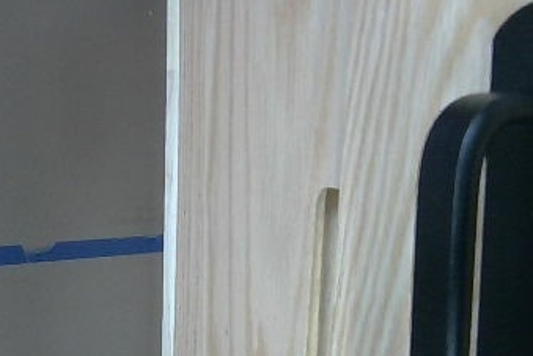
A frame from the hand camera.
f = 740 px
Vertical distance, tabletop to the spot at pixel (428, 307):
9.5 in.
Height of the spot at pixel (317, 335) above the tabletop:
6.0 in.
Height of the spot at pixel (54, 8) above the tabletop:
0.0 in.
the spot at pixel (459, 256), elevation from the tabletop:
9.8 in.
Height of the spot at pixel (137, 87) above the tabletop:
0.0 in.
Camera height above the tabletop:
14.3 in.
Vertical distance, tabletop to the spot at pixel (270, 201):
4.5 in.
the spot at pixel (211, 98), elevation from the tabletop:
2.2 in.
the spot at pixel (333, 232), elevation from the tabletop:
6.2 in.
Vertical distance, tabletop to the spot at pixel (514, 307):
9.7 in.
